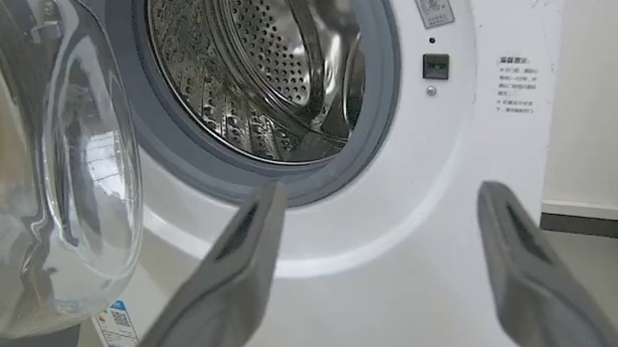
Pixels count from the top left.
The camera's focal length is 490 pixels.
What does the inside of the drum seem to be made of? It seems to be made of shiny metal.
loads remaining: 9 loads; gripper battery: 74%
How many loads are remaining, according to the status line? There are 9 loads remaining.
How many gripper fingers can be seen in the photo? Two gripper fingers
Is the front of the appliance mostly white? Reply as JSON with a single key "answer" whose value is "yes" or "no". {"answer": "yes"}
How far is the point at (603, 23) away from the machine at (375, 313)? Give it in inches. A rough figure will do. 24 inches
